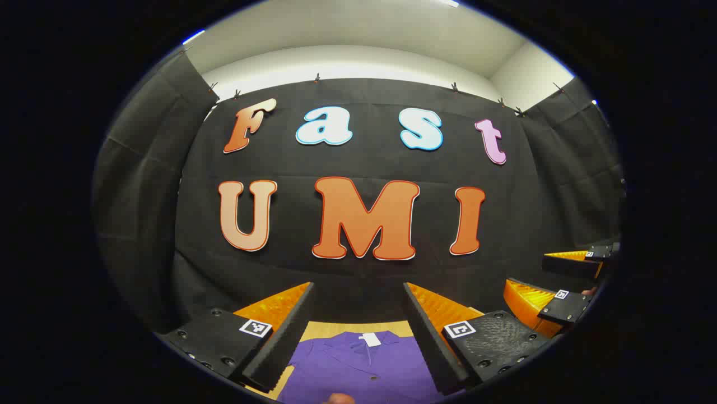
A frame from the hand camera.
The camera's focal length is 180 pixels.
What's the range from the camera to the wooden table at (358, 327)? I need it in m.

0.636 meters

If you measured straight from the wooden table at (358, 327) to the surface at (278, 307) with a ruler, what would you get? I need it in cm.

77.3 centimeters

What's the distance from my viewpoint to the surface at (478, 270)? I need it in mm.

607 millimeters

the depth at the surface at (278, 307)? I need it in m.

0.095 meters

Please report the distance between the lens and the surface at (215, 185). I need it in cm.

66.2 centimeters

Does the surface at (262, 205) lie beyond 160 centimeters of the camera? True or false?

false

